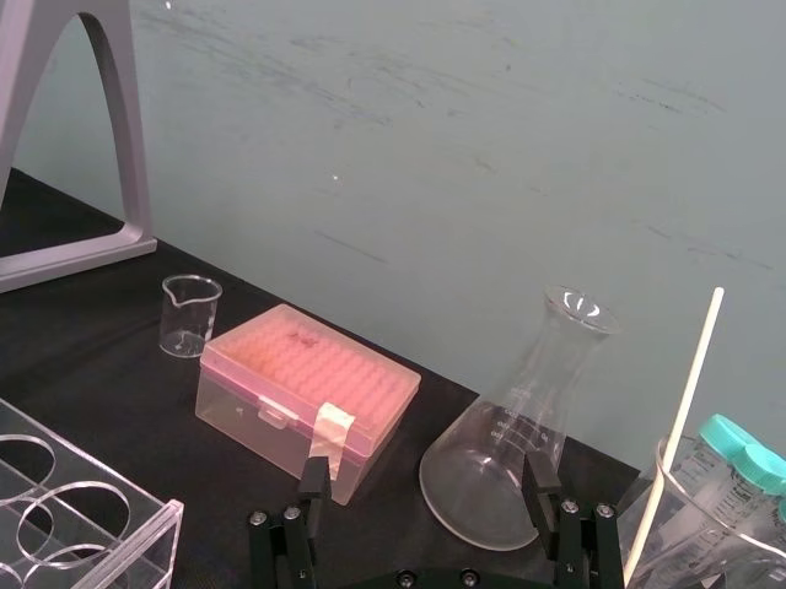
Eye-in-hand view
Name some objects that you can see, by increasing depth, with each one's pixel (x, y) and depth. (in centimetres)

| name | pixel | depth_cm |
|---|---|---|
| small glass beaker | [687, 544] | 24.2 |
| pink pipette tip box | [265, 382] | 26.9 |
| grey plastic stand | [30, 30] | 28.9 |
| glass Erlenmeyer flask | [470, 475] | 29.6 |
| small glass beaker | [189, 309] | 32.8 |

